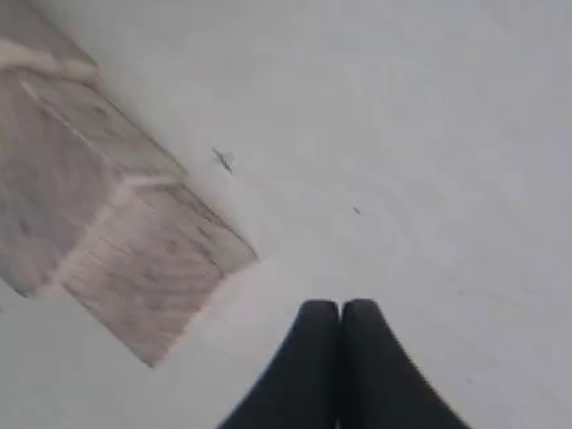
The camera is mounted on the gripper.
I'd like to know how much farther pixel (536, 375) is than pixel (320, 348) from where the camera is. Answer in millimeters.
120 millimetres
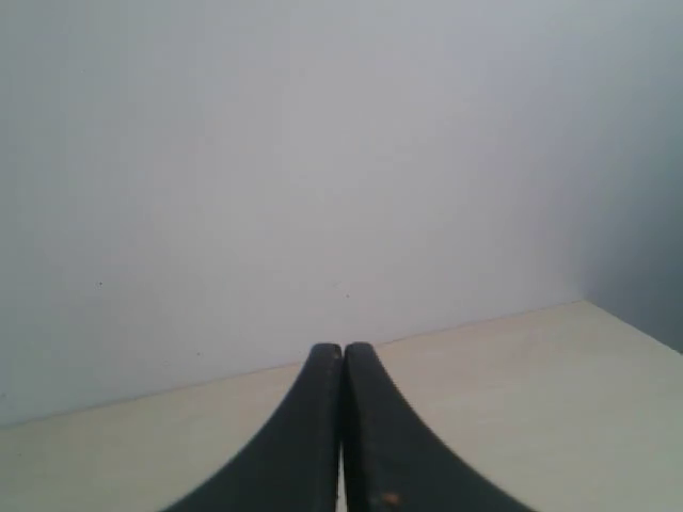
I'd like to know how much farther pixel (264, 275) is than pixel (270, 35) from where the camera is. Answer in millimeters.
110 millimetres
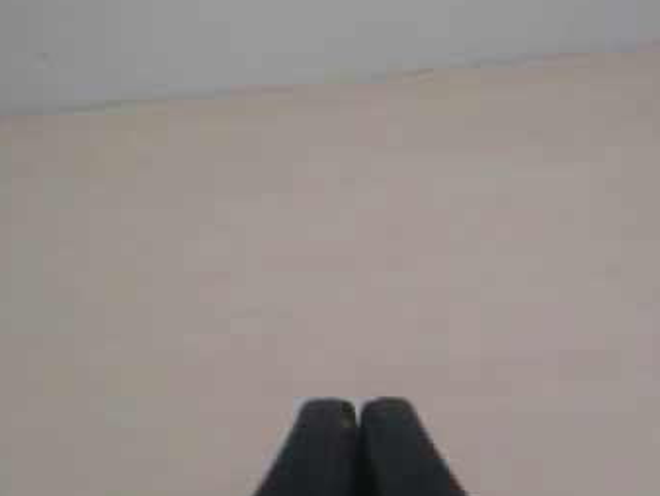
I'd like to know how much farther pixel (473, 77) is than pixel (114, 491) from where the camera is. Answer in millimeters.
300 millimetres
